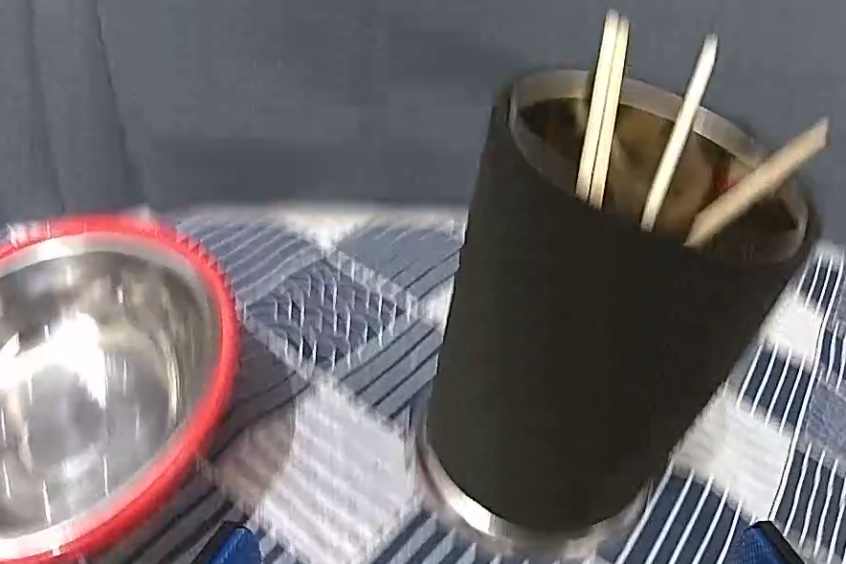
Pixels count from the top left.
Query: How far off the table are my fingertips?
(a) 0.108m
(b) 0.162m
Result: (a) 0.108m
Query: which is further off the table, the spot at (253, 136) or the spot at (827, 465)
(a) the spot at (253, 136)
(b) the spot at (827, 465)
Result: (a) the spot at (253, 136)
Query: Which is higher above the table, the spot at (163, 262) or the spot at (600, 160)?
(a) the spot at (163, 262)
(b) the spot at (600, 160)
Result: (b) the spot at (600, 160)
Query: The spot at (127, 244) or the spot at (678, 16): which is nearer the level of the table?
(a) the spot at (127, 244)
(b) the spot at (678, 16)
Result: (a) the spot at (127, 244)
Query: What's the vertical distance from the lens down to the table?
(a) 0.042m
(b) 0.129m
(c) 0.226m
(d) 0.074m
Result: (c) 0.226m
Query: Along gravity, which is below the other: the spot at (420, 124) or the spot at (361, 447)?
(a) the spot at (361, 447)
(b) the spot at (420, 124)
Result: (a) the spot at (361, 447)
